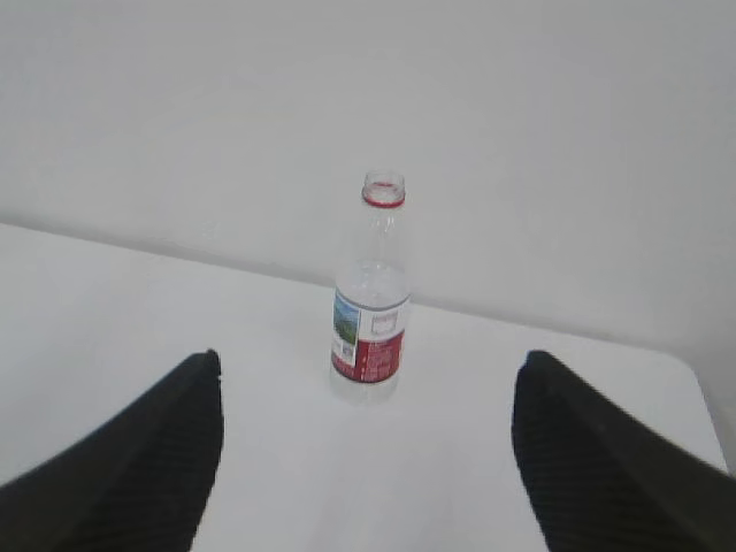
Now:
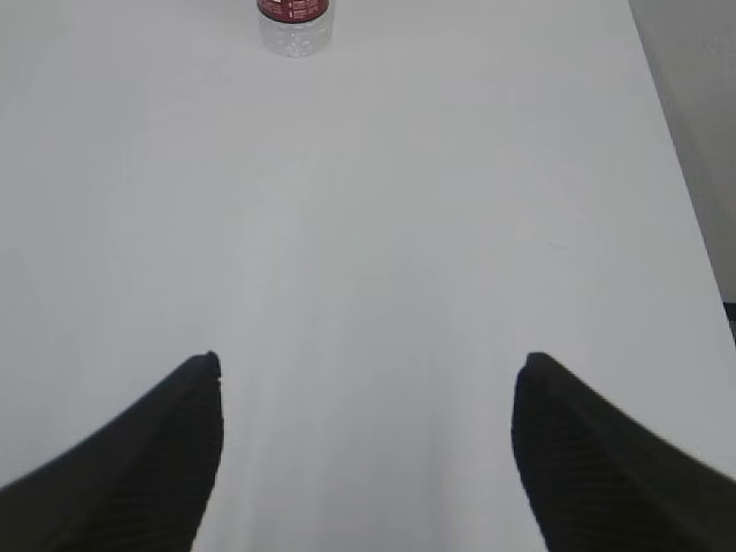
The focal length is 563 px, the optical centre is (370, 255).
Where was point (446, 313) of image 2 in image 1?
out of view
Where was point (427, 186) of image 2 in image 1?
out of view
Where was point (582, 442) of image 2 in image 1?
on the gripper
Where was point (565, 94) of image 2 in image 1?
hidden
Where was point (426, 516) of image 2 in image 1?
out of view
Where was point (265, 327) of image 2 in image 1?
out of view
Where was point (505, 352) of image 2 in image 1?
out of view
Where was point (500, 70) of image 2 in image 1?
hidden
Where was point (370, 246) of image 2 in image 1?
out of view
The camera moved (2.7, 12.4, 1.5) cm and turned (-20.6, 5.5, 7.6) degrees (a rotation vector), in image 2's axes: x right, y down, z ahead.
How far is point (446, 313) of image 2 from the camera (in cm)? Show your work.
Match in image 1: out of view, so can't triangulate
Estimated depth ≈ 35.9 cm
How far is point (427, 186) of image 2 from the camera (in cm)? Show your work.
Match in image 1: out of view, so can't triangulate
Estimated depth ≈ 41.6 cm
